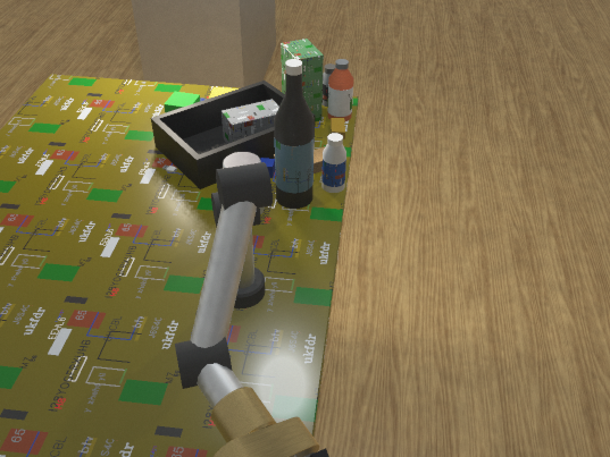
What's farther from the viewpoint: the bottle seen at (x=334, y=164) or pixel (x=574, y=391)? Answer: That's pixel (x=574, y=391).
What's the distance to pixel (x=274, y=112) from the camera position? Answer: About 4.8 ft from the camera.
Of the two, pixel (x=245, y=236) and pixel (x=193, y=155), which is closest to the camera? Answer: Going with pixel (x=245, y=236).
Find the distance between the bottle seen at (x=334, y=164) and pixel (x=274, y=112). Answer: ~0.7 ft
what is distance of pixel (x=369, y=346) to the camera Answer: Roughly 6.7 ft from the viewpoint.
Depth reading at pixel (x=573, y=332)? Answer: Looks like 6.8 ft.
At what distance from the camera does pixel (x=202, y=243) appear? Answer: 4.1 ft, roughly.
